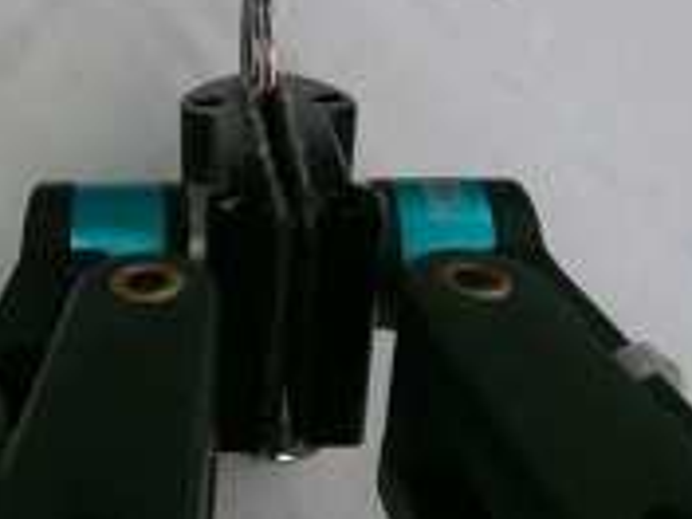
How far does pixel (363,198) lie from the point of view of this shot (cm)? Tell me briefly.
The distance between the lens and pixel (363,198) is 8.8 cm.
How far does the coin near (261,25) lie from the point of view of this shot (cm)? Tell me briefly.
The distance between the lens and the coin near (261,25) is 10.4 cm.
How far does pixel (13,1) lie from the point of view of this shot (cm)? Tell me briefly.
The distance between the lens and pixel (13,1) is 12.1 cm.
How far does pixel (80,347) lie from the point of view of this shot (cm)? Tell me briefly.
The distance between the lens and pixel (80,347) is 6.4 cm.
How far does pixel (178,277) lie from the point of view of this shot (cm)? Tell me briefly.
The distance between the lens and pixel (178,277) is 7.4 cm.
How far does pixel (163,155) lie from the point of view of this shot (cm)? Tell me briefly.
The distance between the lens and pixel (163,155) is 12.2 cm.
